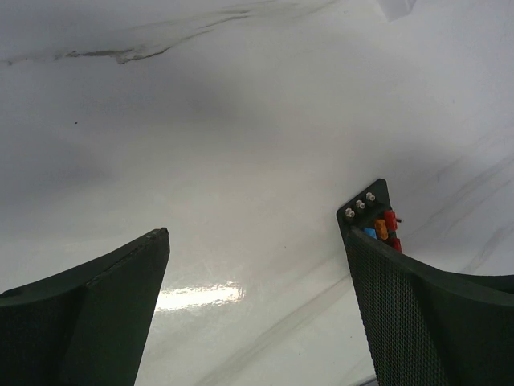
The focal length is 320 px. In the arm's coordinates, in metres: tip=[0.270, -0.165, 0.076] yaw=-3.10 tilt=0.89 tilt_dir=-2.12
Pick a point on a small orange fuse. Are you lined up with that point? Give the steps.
Small orange fuse: pixel (381, 228)
Spot straight below the gripper: (188, 206)
Gap right in the image ≈ 0.169 m
Gap up in the image ≈ -0.036 m
Image right, in the arm's axes = (cos(yaw), sin(yaw)) = (cos(-3.10), sin(-3.10)) = (-0.999, -0.042)
Image up, in the arm's axes = (-sin(yaw), cos(yaw)) = (0.042, -0.999)
Move = gap right × image right + gap up × image up = 0.169 × (-0.999, -0.042) + (-0.036) × (0.042, -0.999) = (-0.170, 0.029) m
Goal = tip + move = (0.270, -0.165) + (-0.170, 0.029) = (0.100, -0.136) m
Distance to move = √((-0.170)² + 0.029²) = 0.172 m
Lined up (within 0.02 m)? 0.172 ≥ 0.02, so no
